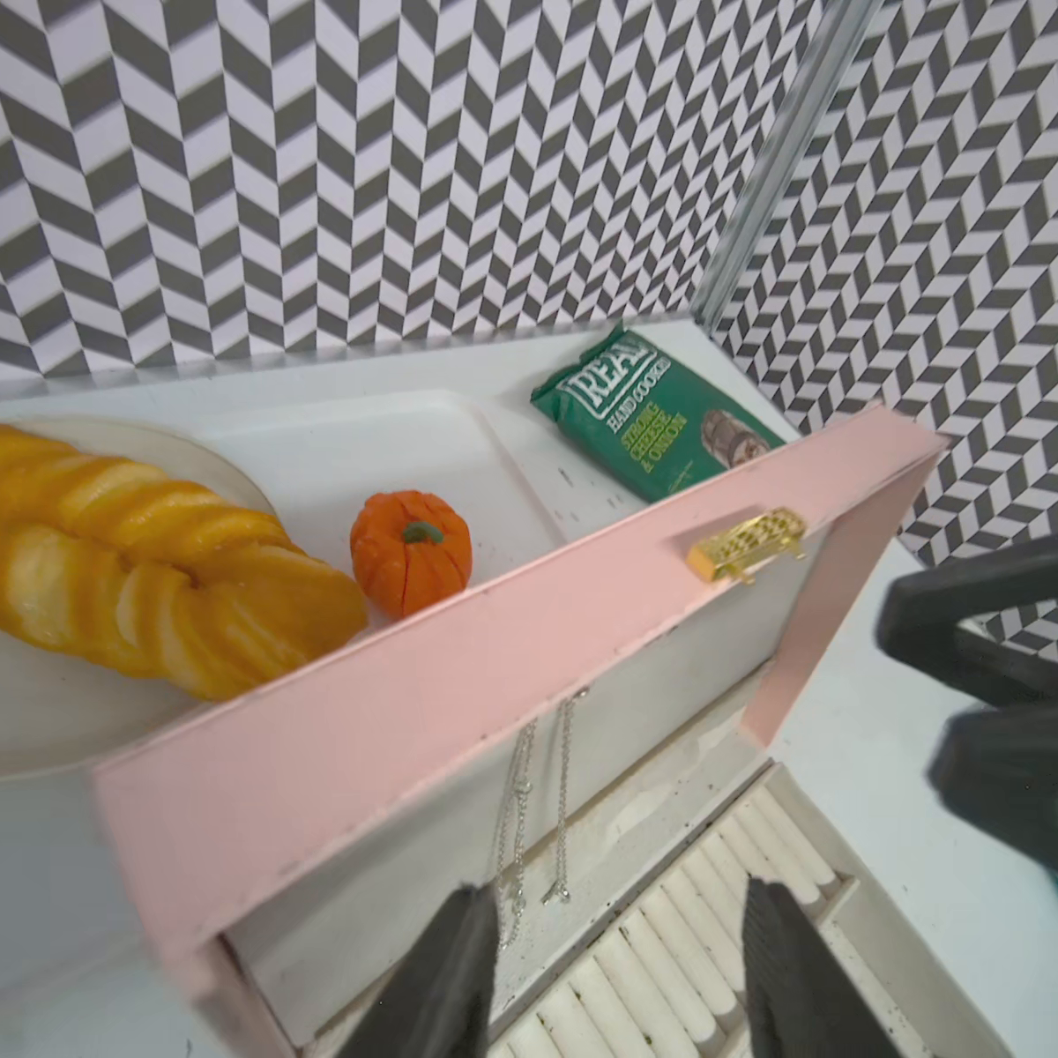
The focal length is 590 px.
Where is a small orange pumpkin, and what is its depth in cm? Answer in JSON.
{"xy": [409, 541], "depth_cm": 34.6}
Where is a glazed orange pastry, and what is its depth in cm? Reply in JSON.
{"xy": [109, 560], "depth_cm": 26.7}
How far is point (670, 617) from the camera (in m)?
0.121
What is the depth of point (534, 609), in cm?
11.8
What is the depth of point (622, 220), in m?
0.599
